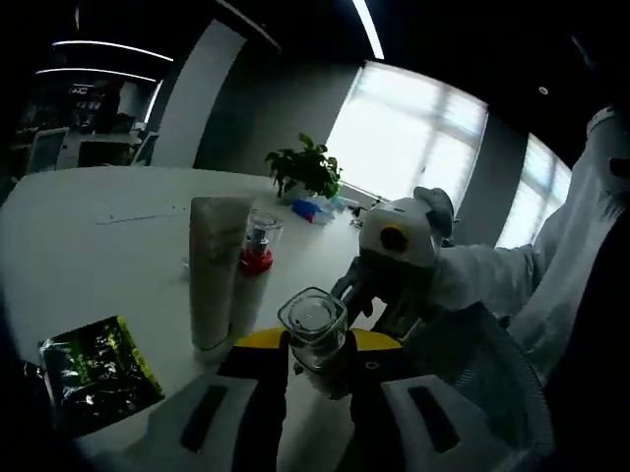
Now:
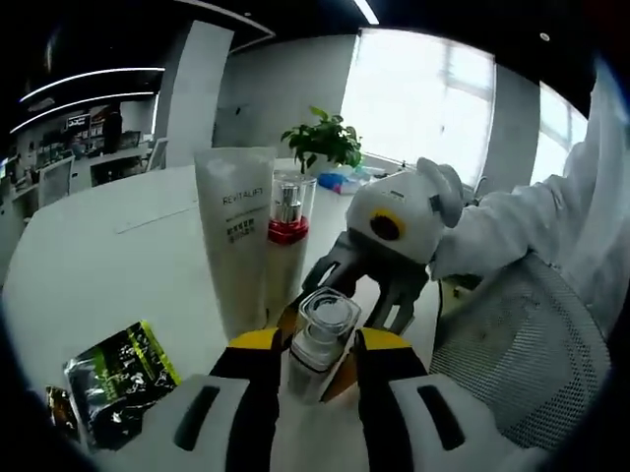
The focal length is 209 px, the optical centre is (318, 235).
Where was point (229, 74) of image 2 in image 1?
[231, 80]
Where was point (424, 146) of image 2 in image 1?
[402, 183]
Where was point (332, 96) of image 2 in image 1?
[323, 122]
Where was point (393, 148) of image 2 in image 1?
[370, 182]
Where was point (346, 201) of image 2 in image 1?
[316, 229]
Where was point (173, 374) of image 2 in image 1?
[143, 367]
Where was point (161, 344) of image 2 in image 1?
[134, 339]
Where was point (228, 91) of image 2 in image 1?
[226, 98]
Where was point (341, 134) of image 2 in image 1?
[322, 164]
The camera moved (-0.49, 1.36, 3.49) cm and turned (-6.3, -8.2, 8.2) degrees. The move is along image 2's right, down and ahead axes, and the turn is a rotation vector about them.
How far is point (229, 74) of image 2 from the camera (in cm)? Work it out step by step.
Same point in image 1: (231, 80)
Lens distortion: too large to triangulate
Depth by eye ≈ 268.5 cm
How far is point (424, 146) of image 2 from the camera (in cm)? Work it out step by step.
Same point in image 1: (402, 183)
Lens distortion: too large to triangulate
Depth by eye ≈ 198.0 cm
